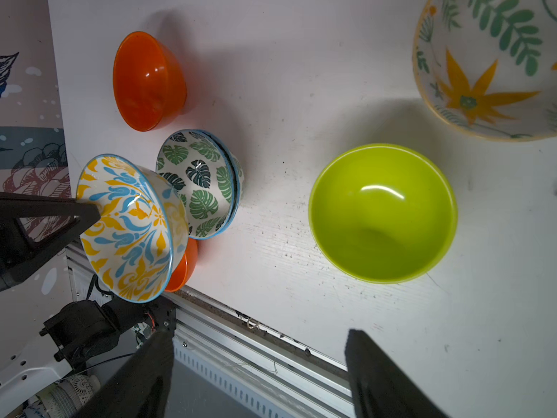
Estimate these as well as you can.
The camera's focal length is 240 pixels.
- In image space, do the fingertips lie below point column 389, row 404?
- no
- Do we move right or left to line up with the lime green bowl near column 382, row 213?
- right
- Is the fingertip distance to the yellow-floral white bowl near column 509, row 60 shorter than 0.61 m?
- yes
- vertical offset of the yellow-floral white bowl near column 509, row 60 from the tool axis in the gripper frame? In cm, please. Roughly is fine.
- up: 10 cm
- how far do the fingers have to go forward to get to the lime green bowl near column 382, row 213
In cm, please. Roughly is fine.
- ~15 cm
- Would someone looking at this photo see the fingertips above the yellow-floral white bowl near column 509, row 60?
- no
